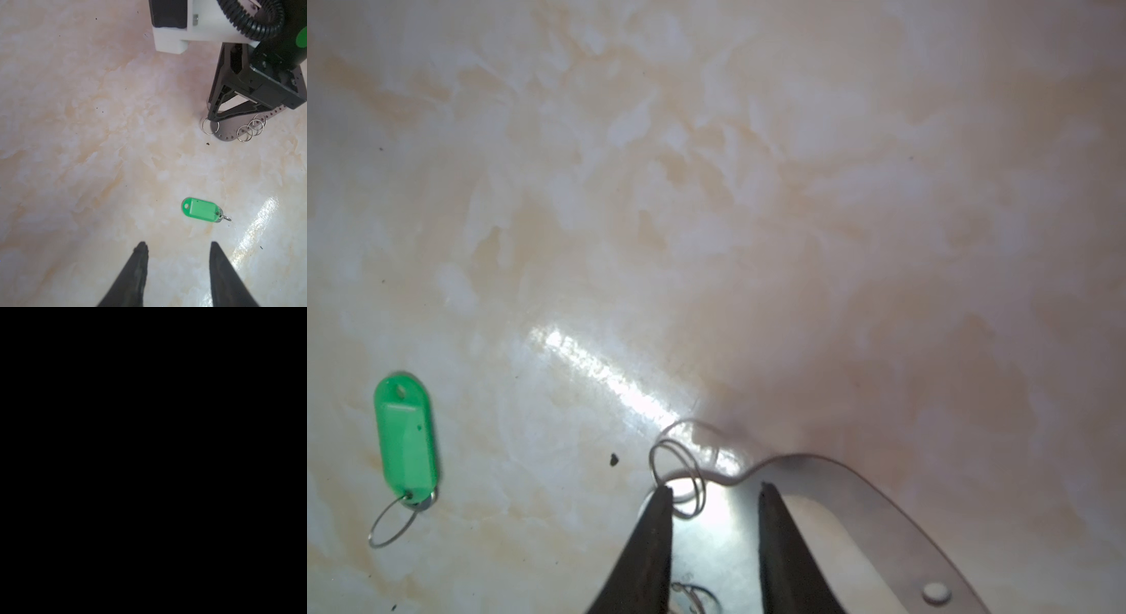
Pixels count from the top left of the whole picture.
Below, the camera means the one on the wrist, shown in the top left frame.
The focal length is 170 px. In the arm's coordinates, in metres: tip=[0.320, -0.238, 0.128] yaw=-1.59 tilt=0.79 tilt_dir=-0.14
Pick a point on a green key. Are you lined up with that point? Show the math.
Green key: pixel (201, 214)
Going straight down, the gripper lands at: (163, 231)
Offset right in the image ≈ 0.047 m
Offset up in the image ≈ 0.018 m
Image right, in the arm's axes = (cos(yaw), sin(yaw)) = (cos(-1.59), sin(-1.59)) = (-0.019, -1.000)
Image up, in the arm's axes = (-sin(yaw), cos(yaw)) = (1.000, -0.019)
Move = offset right · image right + offset up · image up = 0.047 · (-0.019, -1.000) + 0.018 · (1.000, -0.019) = (0.017, -0.047) m
New position = tip + move = (0.320, -0.238) + (0.017, -0.047) = (0.337, -0.285) m
Length of the move = √(0.017² + (-0.047)²) = 0.050 m
Lined up (within 0.02 m)? 0.050 ≥ 0.02, so no
